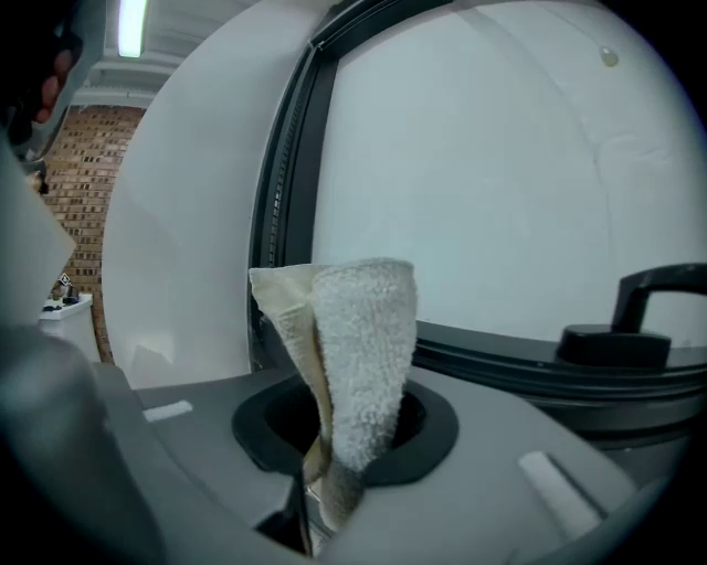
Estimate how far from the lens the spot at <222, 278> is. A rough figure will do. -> Depth: 25 centimeters.
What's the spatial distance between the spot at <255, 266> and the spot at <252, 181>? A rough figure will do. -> I'd say 17 centimeters.
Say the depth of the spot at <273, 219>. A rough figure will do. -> Around 25 centimeters.
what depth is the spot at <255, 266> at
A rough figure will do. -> I'd estimate 27 centimeters.
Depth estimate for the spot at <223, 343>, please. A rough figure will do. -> Close to 26 centimeters.
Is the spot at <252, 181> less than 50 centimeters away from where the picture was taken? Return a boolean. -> True
